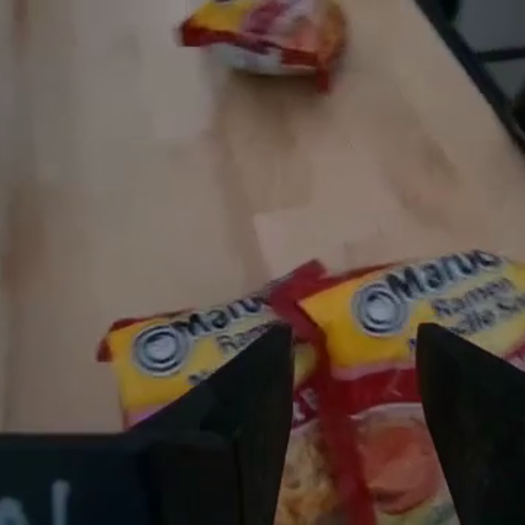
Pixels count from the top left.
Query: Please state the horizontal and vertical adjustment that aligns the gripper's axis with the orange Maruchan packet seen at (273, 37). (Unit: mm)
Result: left by 41 millimetres and up by 91 millimetres
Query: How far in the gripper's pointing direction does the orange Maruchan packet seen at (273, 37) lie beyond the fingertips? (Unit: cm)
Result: 24.1 centimetres
